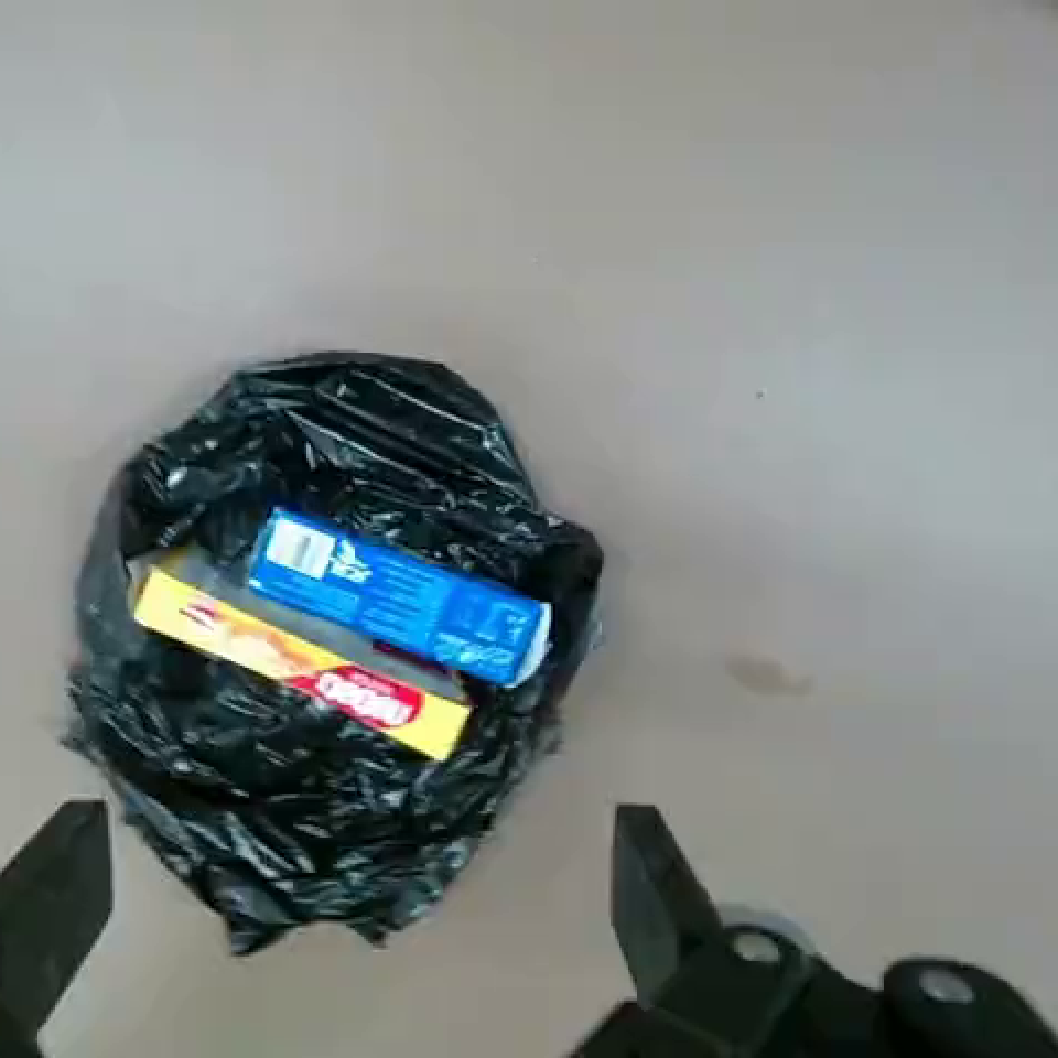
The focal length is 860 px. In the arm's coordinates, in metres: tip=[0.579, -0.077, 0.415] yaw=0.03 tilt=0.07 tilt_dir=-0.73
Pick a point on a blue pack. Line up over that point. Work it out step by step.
Blue pack: pixel (395, 589)
Where the gripper would land: (376, 513)
Error right in the picture ≈ 0.011 m
Error up in the picture ≈ -0.041 m
Picture right, in the arm's axes = (cos(yaw), sin(yaw)) = (cos(0.03), sin(0.03)) = (1.000, 0.030)
Picture up, in the arm's axes = (-sin(yaw), cos(yaw)) = (-0.030, 1.000)
Move = error right × picture right + error up × picture up = 0.011 × (1.000, 0.030) + (-0.041) × (-0.030, 1.000) = (0.012, -0.041) m
New position = tip + move = (0.579, -0.077) + (0.012, -0.041) = (0.591, -0.118) m
Distance to move = √(0.012² + (-0.041)²) = 0.043 m
Lined up already (within 0.02 m)? 0.043 ≥ 0.02, so no
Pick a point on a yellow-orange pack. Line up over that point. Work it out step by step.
Yellow-orange pack: pixel (298, 662)
Where the gripper would land: (376, 513)
Error right in the picture ≈ -0.045 m
Error up in the picture ≈ -0.075 m
Picture right, in the arm's axes = (cos(yaw), sin(yaw)) = (cos(0.03), sin(0.03)) = (1.000, 0.030)
Picture up, in the arm's axes = (-sin(yaw), cos(yaw)) = (-0.030, 1.000)
Move = error right × picture right + error up × picture up = -0.045 × (1.000, 0.030) + (-0.075) × (-0.030, 1.000) = (-0.043, -0.076) m
New position = tip + move = (0.579, -0.077) + (-0.043, -0.076) = (0.536, -0.153) m
Distance to move = √((-0.043)² + (-0.076)²) = 0.087 m
Lined up already (within 0.02 m)? 0.087 ≥ 0.02, so no
